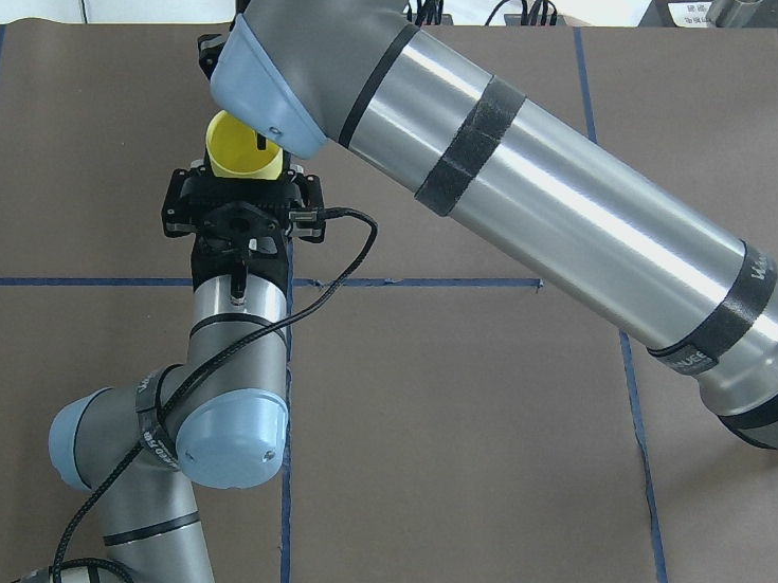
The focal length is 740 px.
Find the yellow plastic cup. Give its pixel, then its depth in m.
(233, 151), 0.635 m
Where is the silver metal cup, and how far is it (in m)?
(728, 8), 1.076 m
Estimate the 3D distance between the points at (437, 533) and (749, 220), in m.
0.573
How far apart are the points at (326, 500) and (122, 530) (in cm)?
30.0
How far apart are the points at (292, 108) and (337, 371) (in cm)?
48.0
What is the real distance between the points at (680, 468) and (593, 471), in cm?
9.7
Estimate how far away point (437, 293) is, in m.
0.893
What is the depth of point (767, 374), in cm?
39.1
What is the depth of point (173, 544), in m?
0.551
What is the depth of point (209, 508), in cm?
79.8
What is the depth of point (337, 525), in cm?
79.5
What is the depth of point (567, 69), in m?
1.021
